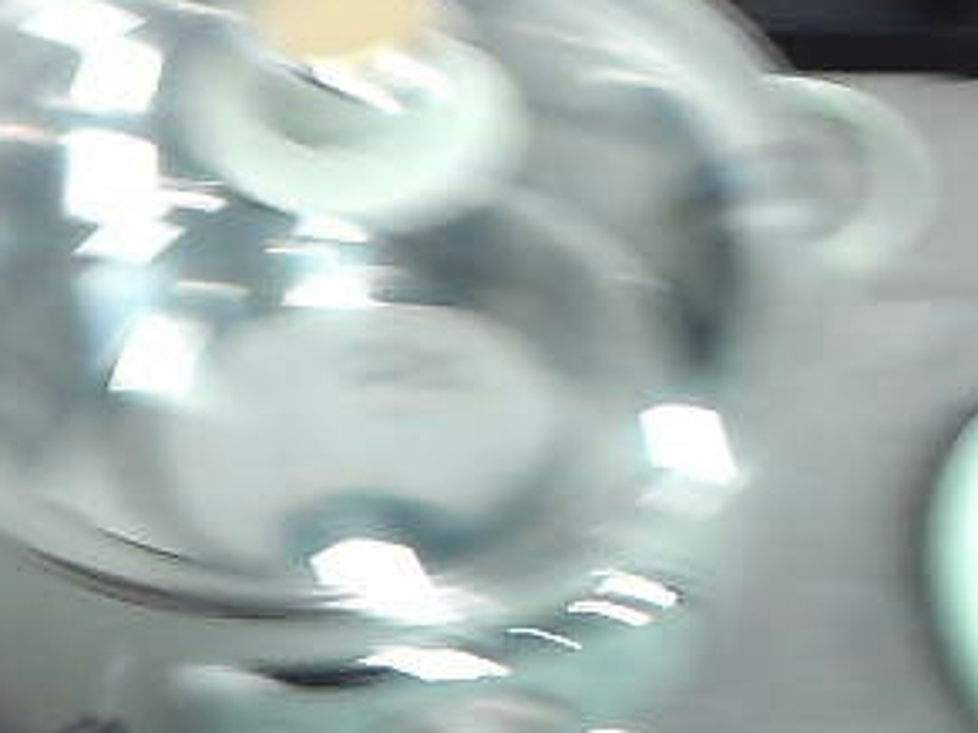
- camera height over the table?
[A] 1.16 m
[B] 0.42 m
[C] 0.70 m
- B
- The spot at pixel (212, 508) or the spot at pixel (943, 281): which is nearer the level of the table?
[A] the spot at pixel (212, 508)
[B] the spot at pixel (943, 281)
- B
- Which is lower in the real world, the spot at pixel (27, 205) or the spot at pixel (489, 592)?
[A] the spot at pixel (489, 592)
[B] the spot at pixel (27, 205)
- B
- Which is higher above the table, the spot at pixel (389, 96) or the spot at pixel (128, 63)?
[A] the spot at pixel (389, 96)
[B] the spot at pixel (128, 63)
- A
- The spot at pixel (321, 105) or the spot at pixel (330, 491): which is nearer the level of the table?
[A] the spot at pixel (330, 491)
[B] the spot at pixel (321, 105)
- A
